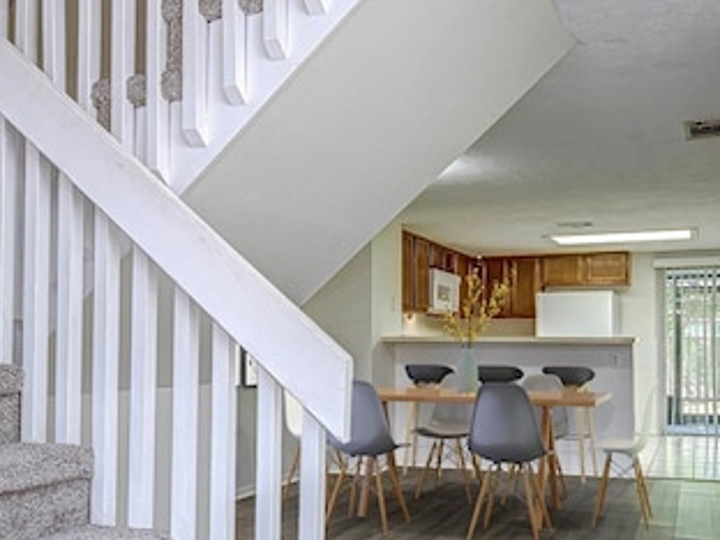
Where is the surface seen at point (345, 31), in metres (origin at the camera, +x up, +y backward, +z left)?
(0.62, -1.97, 0.03)

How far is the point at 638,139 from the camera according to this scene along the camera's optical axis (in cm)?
378

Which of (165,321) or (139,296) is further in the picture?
(165,321)

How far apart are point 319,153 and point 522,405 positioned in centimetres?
202

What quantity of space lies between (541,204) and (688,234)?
6.45ft

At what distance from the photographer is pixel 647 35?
8.52 ft

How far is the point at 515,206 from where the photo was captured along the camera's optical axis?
17.3 feet

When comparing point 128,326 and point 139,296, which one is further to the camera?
point 128,326

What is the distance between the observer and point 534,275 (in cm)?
782

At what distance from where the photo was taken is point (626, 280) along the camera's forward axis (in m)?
7.35

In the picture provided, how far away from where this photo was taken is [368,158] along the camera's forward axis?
247cm

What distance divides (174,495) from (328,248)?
4.27 ft

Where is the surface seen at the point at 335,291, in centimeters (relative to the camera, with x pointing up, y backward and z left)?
(-19, -590, 18)

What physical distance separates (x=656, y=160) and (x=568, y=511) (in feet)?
7.11

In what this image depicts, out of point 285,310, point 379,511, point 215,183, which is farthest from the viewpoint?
point 379,511

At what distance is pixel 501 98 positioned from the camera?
2.67m

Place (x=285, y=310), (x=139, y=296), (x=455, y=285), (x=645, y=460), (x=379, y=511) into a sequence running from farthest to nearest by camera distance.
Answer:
(x=455, y=285)
(x=645, y=460)
(x=379, y=511)
(x=139, y=296)
(x=285, y=310)

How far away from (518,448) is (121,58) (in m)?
2.60

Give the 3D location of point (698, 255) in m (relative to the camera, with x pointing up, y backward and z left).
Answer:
(0.16, -7.41, -3.62)

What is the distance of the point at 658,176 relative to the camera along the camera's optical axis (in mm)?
4433

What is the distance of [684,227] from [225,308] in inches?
212

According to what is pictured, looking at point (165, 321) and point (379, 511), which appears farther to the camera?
point (379, 511)

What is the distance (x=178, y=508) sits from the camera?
64.5 inches
